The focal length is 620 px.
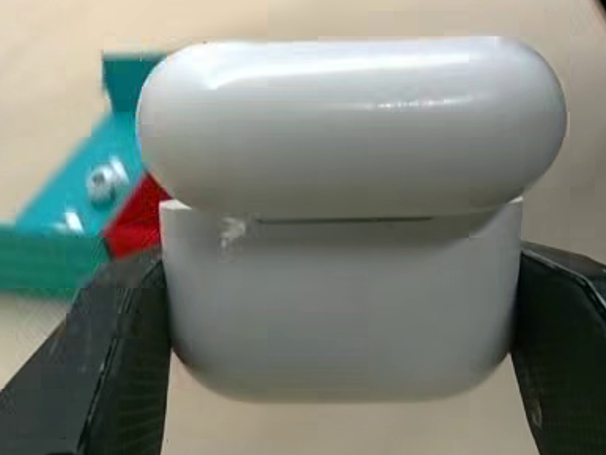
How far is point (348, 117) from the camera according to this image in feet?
0.236

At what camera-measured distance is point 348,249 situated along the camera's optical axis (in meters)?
0.082

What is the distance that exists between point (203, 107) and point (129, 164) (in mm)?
242

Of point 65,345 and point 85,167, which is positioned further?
point 85,167

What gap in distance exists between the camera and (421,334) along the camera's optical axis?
0.277 feet

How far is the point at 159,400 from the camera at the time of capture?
0.084 m

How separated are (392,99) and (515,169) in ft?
0.055

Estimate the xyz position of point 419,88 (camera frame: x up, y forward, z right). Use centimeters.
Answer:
(1.6, 7.2, 1.3)

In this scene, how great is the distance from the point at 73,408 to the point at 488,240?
55 mm

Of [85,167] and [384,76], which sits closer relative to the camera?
[384,76]

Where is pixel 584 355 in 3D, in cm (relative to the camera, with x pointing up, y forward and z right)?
(-1.5, 7.4, 3.2)

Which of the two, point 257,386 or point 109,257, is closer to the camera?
point 257,386

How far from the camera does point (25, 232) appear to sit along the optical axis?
0.697ft

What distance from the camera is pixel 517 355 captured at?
0.091 metres

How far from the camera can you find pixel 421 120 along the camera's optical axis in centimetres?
7.2

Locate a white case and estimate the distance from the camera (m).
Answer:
[339, 136], 0.072 m

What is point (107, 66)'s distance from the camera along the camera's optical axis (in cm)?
33.9

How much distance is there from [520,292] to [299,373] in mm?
33
